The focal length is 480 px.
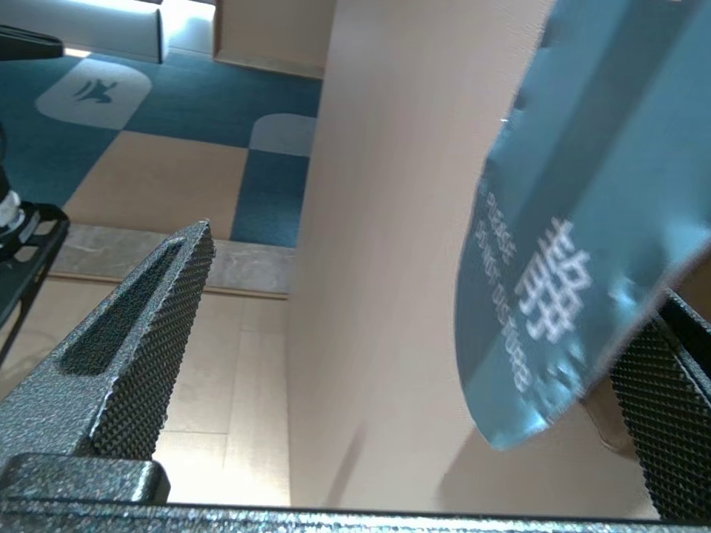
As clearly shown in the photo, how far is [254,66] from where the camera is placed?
9.671 ft

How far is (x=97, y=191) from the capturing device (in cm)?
166.0

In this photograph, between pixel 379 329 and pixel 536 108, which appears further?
pixel 379 329

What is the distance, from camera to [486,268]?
5.51 inches

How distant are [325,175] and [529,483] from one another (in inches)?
26.53

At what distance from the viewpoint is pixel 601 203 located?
8.9 centimetres

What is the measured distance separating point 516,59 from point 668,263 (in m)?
0.172

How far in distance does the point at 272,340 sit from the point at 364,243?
32.64 inches

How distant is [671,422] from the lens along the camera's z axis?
0.264ft

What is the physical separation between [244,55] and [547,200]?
10.524ft

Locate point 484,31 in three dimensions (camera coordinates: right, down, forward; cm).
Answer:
(6.9, -12.5, 25.2)

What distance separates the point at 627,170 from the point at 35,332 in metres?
1.389

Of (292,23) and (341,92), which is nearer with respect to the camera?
(341,92)

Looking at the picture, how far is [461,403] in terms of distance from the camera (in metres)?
0.252

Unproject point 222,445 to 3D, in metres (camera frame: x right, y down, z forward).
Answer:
(-0.287, 0.386, 1.020)

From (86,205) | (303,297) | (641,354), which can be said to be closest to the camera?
(641,354)

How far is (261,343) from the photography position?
1.246 metres

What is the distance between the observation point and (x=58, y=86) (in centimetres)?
227.4

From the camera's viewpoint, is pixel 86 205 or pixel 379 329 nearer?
pixel 379 329

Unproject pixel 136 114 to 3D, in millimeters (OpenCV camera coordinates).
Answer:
(-1005, -698, 2171)

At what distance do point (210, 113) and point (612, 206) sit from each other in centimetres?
245.4

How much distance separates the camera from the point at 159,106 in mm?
2266

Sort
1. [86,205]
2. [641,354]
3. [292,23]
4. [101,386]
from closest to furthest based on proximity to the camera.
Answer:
[101,386] < [641,354] < [86,205] < [292,23]
